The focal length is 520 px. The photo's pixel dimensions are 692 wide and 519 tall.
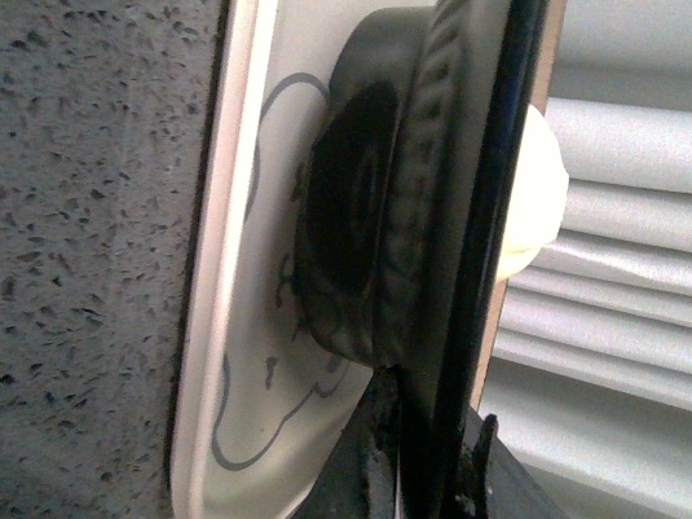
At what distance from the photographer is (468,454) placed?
0.249 feet

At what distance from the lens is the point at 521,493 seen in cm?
6.7

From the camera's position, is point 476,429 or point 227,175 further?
point 227,175

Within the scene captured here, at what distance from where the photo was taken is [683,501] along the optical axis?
354mm

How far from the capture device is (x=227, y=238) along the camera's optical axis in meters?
0.107

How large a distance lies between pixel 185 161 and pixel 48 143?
2.9 centimetres

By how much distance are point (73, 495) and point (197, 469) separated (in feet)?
0.088

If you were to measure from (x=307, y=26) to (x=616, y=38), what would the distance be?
0.308 meters

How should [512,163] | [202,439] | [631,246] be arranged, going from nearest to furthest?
[512,163] < [202,439] < [631,246]

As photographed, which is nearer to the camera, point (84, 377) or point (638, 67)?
point (84, 377)

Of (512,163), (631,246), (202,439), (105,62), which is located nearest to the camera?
(512,163)

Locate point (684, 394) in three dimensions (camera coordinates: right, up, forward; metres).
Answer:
(0.231, -0.092, 0.344)

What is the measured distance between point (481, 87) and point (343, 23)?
0.300ft

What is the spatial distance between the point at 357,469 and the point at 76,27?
0.259 ft

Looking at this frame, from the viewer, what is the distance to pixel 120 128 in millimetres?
91

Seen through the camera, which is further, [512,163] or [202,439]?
[202,439]

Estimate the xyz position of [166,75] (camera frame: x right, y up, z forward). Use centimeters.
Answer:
(-3.4, 3.5, 9.7)

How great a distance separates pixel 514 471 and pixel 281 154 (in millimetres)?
91

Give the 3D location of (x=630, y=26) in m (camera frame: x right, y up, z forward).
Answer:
(0.190, 0.155, 0.340)

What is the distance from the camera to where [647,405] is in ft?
1.224

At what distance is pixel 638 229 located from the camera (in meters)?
0.342

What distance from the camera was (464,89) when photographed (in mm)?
70

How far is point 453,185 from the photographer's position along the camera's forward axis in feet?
0.230
